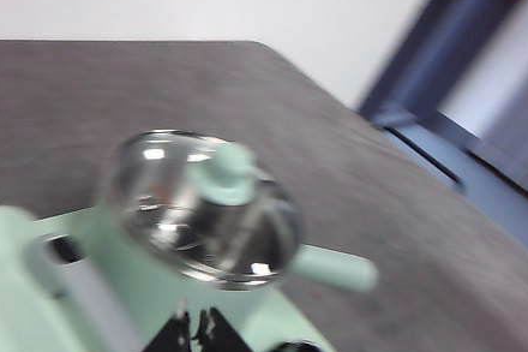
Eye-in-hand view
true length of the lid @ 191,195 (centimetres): 15.2
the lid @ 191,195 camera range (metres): 0.417
